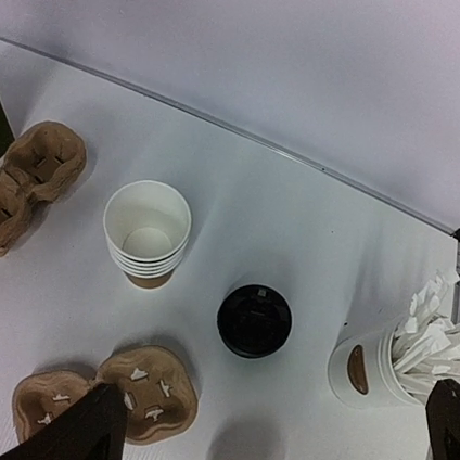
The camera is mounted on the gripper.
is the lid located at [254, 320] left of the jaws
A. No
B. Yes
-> B.
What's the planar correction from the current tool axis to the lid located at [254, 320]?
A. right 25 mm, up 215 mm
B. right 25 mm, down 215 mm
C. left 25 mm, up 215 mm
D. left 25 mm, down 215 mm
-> D.
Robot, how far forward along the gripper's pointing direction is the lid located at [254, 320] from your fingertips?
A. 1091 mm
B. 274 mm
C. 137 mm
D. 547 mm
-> B.
